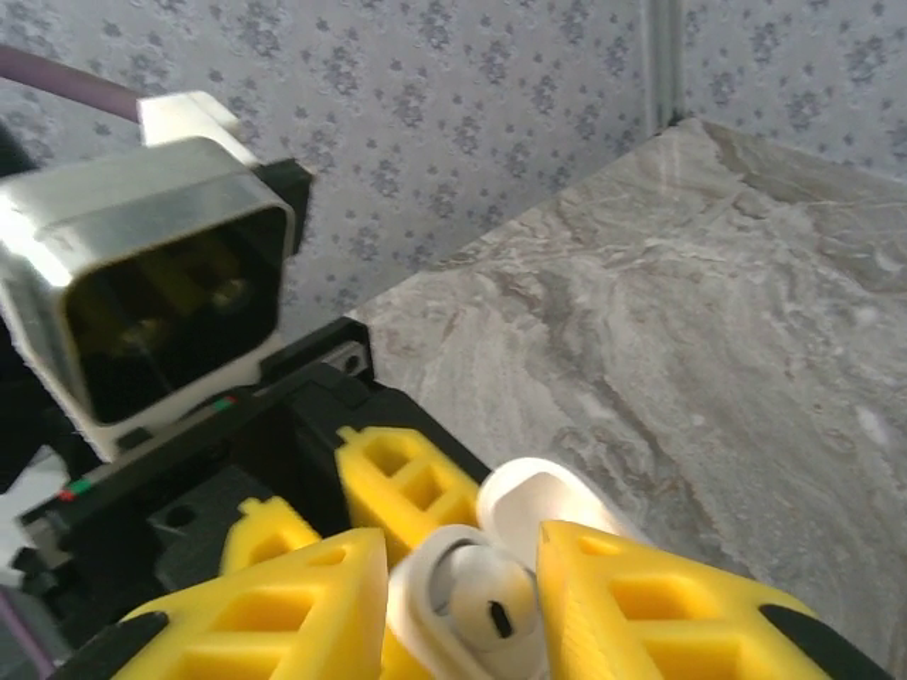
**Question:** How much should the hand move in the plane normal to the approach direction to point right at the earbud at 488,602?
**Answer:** Right by 0.2 inches / down by 0.4 inches

